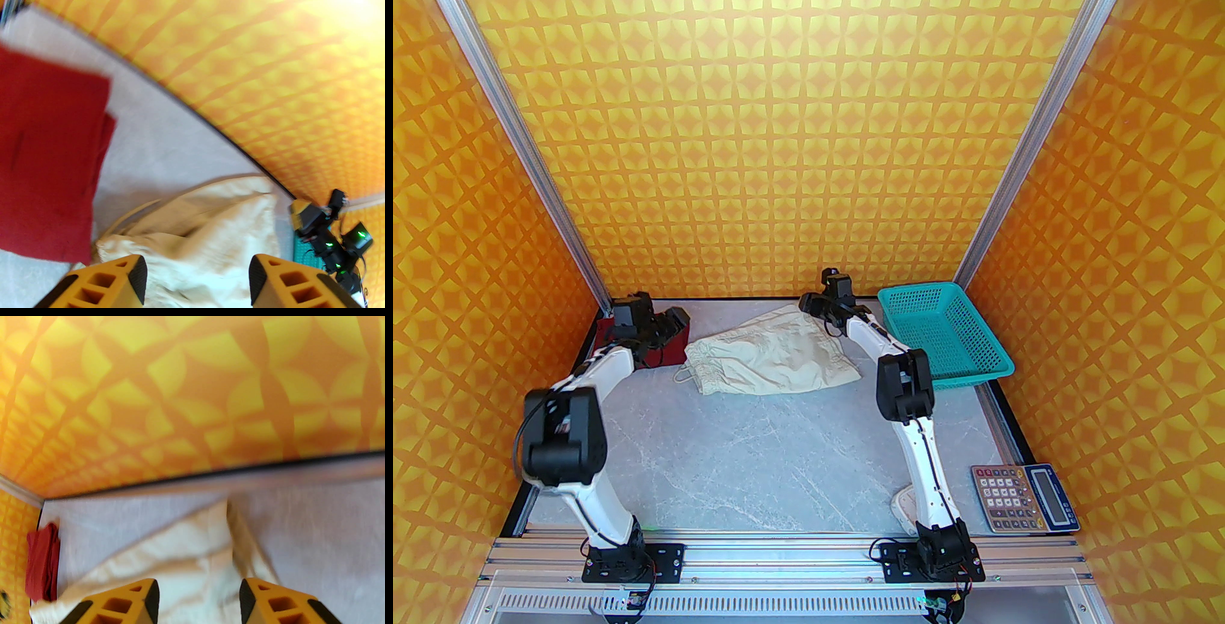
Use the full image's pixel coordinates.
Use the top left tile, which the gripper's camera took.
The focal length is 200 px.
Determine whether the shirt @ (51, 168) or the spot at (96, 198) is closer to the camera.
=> The shirt @ (51, 168) is nearer the lens.
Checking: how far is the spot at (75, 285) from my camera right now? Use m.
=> Around 0.053 metres.
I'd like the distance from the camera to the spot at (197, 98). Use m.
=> About 0.345 metres.
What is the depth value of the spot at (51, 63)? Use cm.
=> 17.5 centimetres or so.
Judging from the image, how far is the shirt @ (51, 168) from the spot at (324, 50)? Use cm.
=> Approximately 36.2 centimetres.
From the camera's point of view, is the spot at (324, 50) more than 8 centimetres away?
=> Yes
